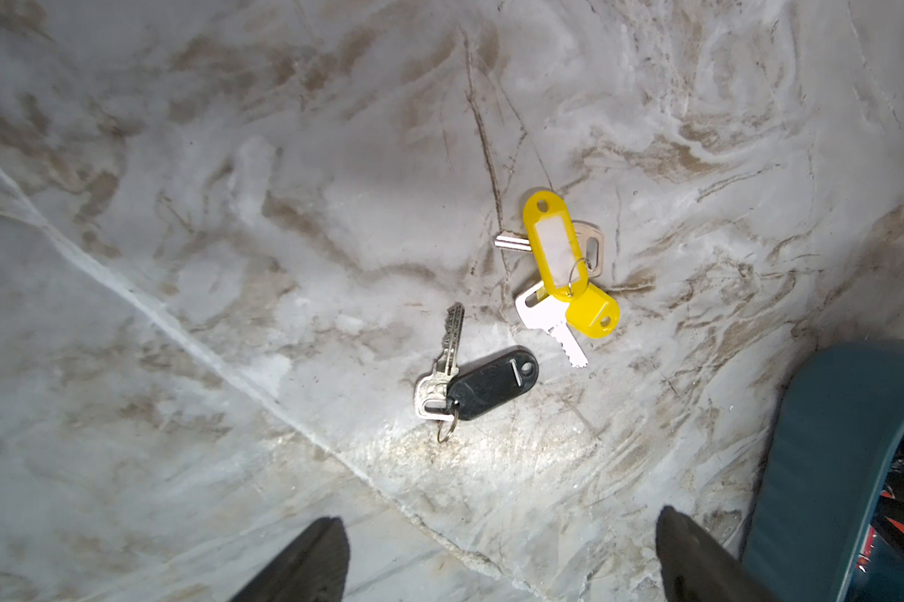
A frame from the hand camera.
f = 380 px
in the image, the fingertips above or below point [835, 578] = above
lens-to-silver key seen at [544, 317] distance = 0.186 metres
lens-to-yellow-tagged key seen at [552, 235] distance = 0.172 metres
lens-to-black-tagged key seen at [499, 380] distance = 0.186 metres
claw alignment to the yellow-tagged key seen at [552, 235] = right by 0.022 metres; up by 0.042 metres
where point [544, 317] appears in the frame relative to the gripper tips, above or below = above
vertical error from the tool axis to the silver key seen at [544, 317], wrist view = up by 0.005 metres
